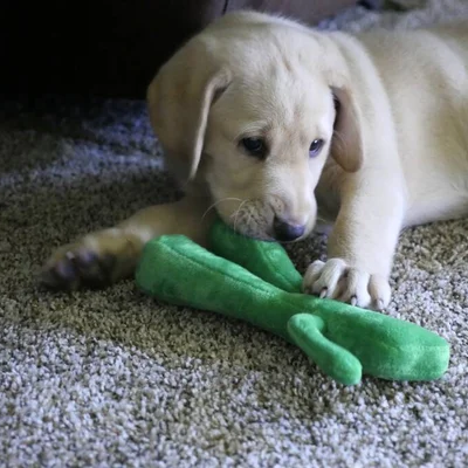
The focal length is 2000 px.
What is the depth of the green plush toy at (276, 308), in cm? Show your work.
Endpoints: (149, 242), (442, 375)
Actual size ≈ 20.3 cm
Size in pixels = √((442 - 149)² + (375 - 242)²) = 322 px
Distance from the camera = focal length × actual size / size in pixels = 2000 × 20.3 / 322 = 126.1 cm
